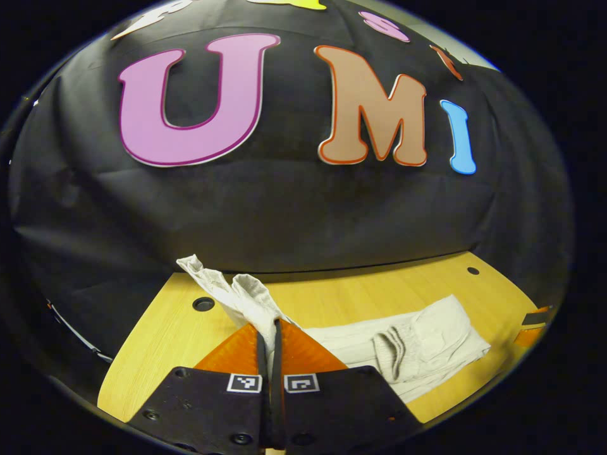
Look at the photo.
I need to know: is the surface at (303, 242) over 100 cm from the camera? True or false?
False

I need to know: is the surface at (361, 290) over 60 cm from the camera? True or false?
False

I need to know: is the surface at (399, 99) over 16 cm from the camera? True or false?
True

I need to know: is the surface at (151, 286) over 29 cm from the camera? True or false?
True

